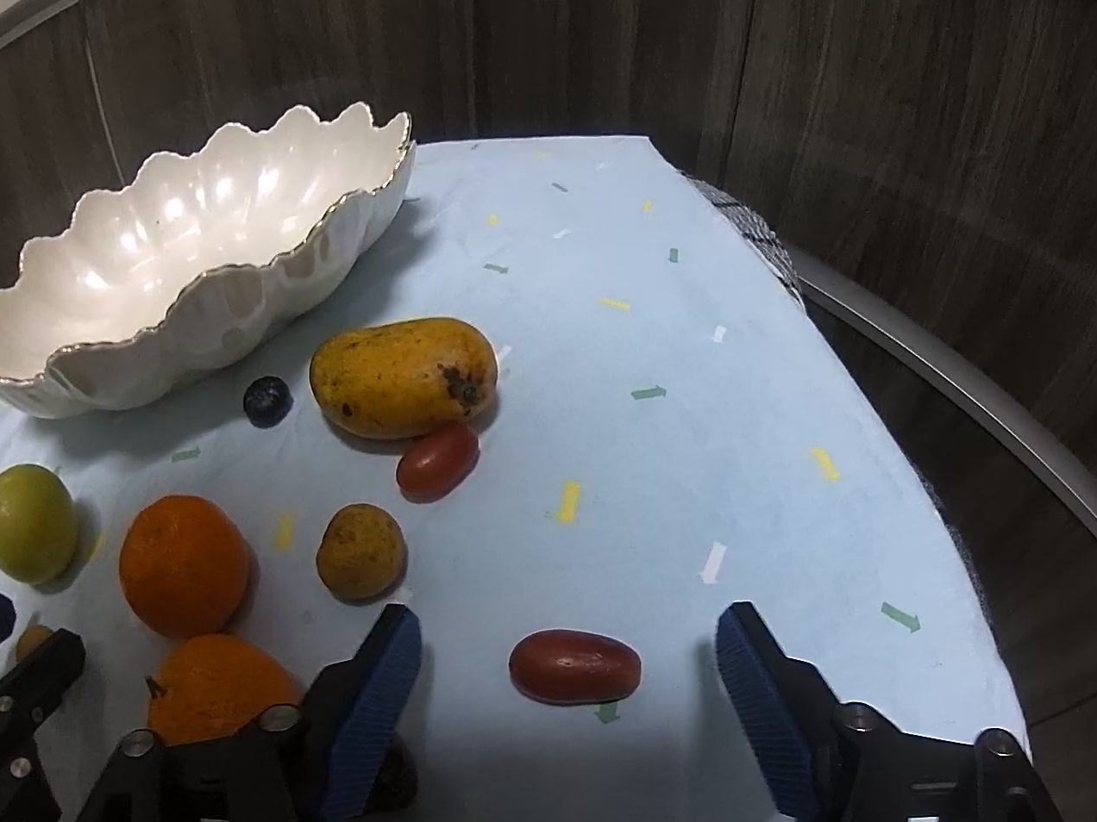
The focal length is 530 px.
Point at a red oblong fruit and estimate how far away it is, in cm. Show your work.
Location: (573, 668)
Edges: (508, 668), (642, 668)
Size in the image = 642 − 508 = 134 px
Physical size ≈ 3.4 cm
Distance from the camera = focal length × physical size ÷ size in the image = 530 × 3.4 ÷ 134 = 13.4 cm
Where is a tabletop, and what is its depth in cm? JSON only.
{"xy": [774, 410], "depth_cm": 19.3}
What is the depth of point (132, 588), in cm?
11.3
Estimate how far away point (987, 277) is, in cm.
26.0
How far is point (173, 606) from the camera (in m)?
0.115
